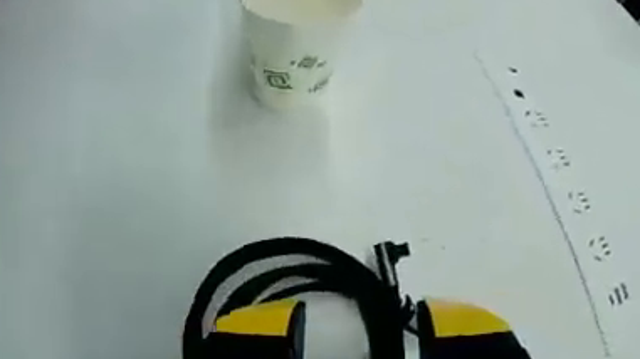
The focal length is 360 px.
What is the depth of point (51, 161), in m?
0.179
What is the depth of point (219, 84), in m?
0.247
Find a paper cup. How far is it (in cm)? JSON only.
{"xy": [299, 7], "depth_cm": 20.7}
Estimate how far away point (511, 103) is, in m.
0.303
